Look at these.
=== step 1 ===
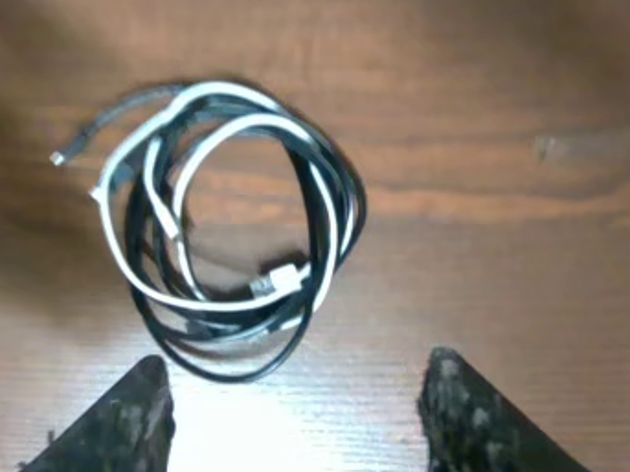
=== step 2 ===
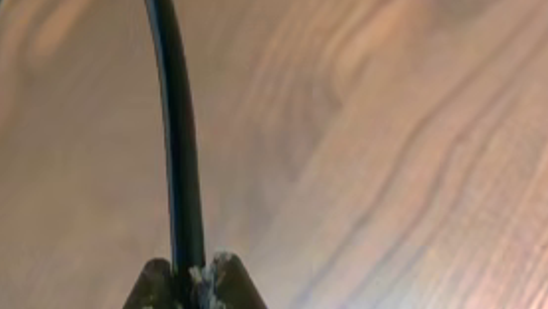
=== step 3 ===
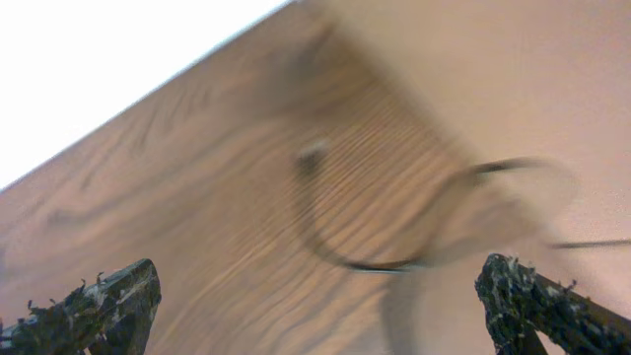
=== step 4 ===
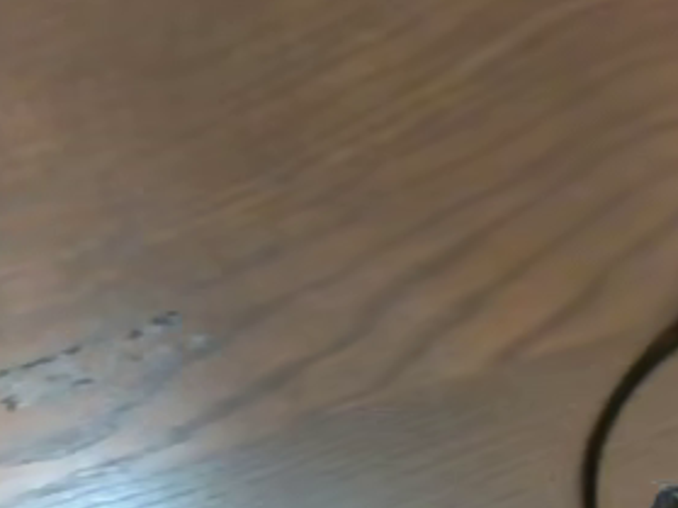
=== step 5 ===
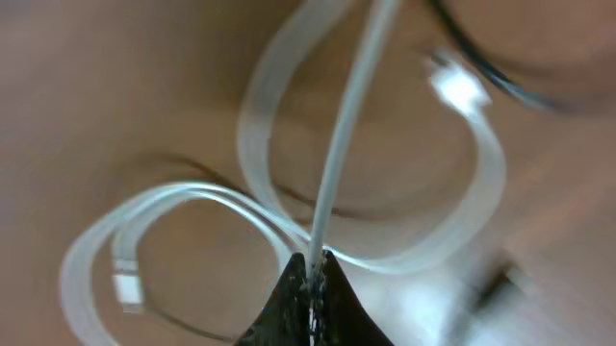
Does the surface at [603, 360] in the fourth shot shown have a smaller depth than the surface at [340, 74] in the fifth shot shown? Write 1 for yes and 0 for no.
0

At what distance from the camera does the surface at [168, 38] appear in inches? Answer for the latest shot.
6.1 inches

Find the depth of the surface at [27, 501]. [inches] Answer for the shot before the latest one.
11.4 inches

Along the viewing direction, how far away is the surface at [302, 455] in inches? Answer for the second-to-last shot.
11.9 inches

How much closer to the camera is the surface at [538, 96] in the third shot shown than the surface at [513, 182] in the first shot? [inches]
3.5 inches

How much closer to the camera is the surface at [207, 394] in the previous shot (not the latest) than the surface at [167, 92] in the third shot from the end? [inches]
3.2 inches

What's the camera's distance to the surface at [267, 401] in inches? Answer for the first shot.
13.4 inches

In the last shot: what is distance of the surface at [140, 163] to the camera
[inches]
6.6 inches

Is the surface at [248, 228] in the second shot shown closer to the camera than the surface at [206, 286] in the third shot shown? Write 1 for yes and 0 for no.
0

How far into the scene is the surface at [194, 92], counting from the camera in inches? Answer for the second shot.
16.6 inches

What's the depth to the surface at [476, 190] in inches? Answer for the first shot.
13.3 inches

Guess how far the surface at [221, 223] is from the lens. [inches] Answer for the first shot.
13.3 inches

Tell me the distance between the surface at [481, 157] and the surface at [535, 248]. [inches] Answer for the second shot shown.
2.6 inches

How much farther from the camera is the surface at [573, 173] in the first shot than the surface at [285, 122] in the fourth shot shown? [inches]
1.8 inches

